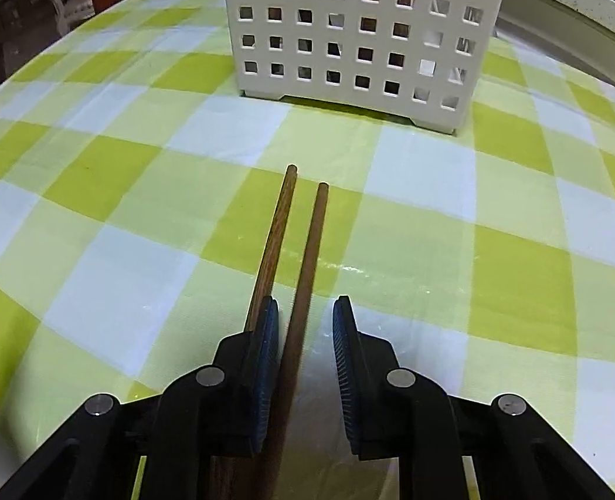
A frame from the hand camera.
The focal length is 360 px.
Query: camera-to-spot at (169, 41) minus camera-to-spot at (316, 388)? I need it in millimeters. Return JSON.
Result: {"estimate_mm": 158}
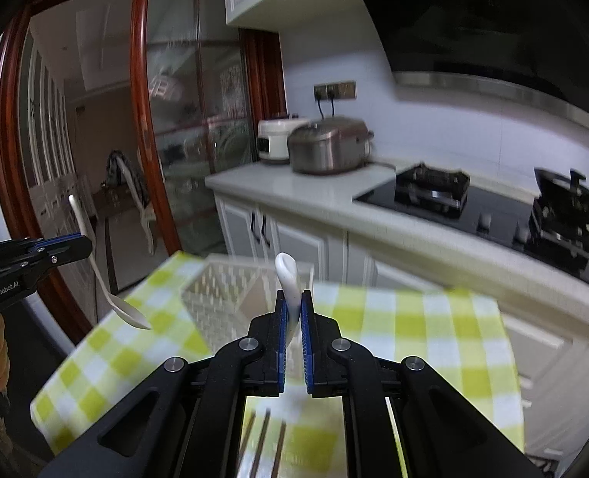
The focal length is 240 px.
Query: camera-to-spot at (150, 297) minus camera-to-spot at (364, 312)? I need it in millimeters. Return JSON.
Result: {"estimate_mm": 69}
